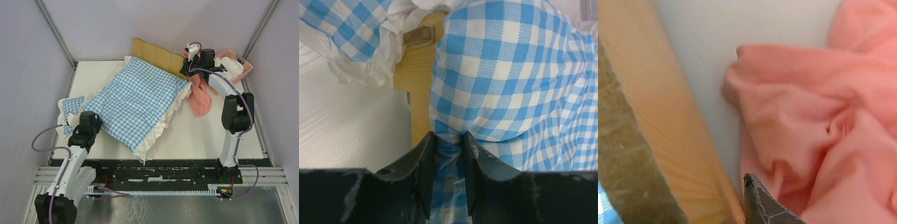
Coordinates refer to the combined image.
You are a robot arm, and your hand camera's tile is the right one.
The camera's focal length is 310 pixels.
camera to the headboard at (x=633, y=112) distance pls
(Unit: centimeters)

5 cm.

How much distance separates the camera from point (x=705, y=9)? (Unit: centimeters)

30 cm.

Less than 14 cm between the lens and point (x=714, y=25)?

Nope.

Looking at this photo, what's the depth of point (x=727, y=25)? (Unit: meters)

0.29 m.

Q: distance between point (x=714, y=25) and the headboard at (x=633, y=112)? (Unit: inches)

10 in.

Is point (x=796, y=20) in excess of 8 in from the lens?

Yep.

